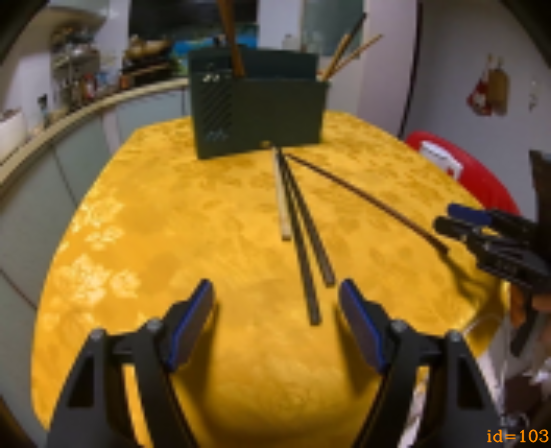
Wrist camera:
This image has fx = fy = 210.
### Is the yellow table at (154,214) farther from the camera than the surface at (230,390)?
Yes

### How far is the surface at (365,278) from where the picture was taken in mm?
152

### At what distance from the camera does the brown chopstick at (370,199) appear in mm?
231

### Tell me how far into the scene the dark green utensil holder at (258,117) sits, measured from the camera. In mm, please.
281

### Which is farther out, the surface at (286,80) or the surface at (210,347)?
surface at (286,80)

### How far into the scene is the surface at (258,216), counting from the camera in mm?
201

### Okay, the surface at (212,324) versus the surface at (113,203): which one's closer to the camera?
surface at (212,324)

